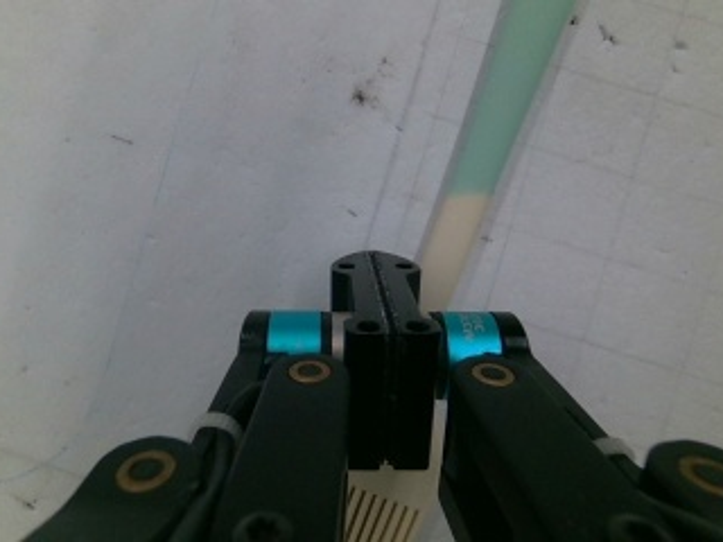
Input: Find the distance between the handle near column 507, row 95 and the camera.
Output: 11.6 centimeters.
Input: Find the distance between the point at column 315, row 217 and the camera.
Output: 11.5 centimeters.
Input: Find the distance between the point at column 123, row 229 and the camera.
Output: 11.2 centimeters.
